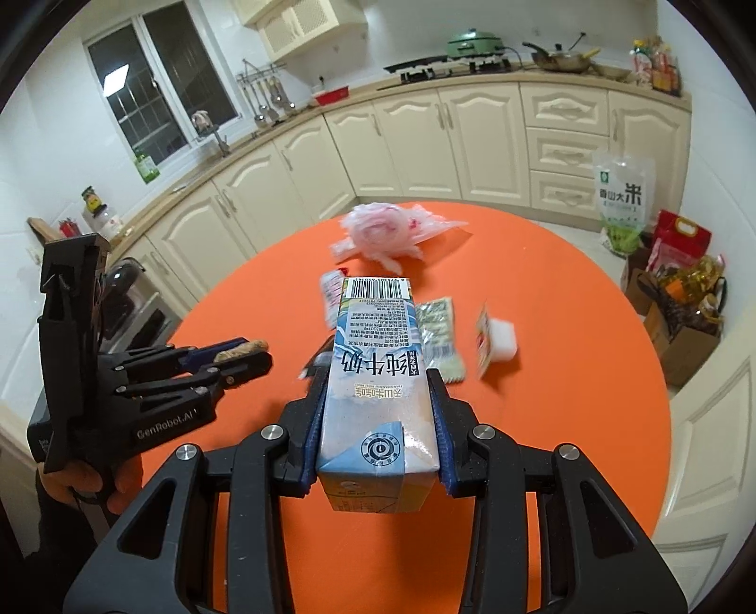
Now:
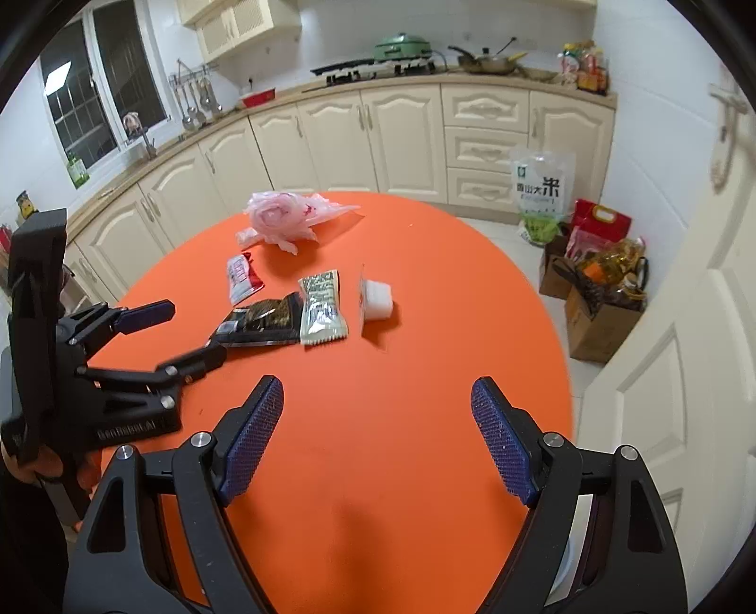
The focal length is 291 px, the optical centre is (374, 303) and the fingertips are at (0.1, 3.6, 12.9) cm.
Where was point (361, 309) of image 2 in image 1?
[481, 350]
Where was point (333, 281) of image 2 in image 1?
[448, 312]
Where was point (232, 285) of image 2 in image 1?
[328, 306]
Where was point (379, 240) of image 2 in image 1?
[490, 263]
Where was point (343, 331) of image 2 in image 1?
[461, 373]
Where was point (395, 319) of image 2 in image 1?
[517, 361]
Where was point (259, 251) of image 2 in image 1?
[356, 266]
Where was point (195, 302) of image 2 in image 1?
[285, 319]
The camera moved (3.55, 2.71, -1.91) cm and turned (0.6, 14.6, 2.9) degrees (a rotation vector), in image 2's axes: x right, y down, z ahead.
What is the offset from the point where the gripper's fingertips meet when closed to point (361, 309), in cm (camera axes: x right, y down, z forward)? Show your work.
Same point in image 1: (481, 350)
Lens distortion: too large to triangulate
Estimated depth ≈ 22.1 cm
Right of the camera = (x − centre x) × depth ÷ focal length = (361 − 374) × 22.1 ÷ 291 = -1.0 cm
Down from the camera = (y − centre y) × depth ÷ focal length = (309 − 303) × 22.1 ÷ 291 = 0.5 cm
From the fingertips = (right, down, depth) − fingertips = (-1.0, 0.5, 22.1) − (0.1, 3.6, 12.9) = (-1.1, -3.1, 9.2) cm
Between the fingers? no
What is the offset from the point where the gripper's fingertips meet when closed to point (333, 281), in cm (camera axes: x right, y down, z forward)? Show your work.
Same point in image 1: (448, 312)
Lens distortion: small
With the camera's turn undone = (448, 312) rotated by (-0.6, -14.6, -2.9) degrees = (373, 313)
Disparity in x = 373 − 333 = 40 px
Pixels from centre = 373 − 374 = -1 px
Depth = (focal length × move right − pixels from centre × move ahead) ÷ disparity = (291 × 3.55 − (-1) × (-1.91)) ÷ 40 = (1033.05 − 1.91) ÷ 40 = 1031.14 ÷ 40 = 25.8 cm
Right of the camera = (x − centre x) × depth ÷ focal length = (333 − 374) × 25.8 ÷ 291 = -3.6 cm
Down from the camera = (y − centre y) × depth ÷ focal length = (281 − 303) × 25.8 ÷ 291 = -2.0 cm
From the fingertips = (right, down, depth) − fingertips = (-3.6, -2.0, 25.8) − (0.1, 3.6, 12.9) = (-3.7, -5.6, 12.9) cm
Between the fingers? no
